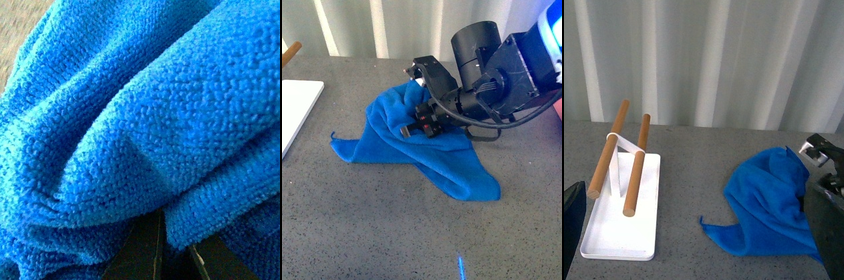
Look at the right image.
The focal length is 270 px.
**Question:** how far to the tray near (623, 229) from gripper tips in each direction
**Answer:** Left 81mm, then down 271mm, then forward 216mm.

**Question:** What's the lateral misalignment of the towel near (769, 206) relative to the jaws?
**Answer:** Right 155mm.

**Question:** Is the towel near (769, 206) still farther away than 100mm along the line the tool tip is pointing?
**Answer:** Yep.

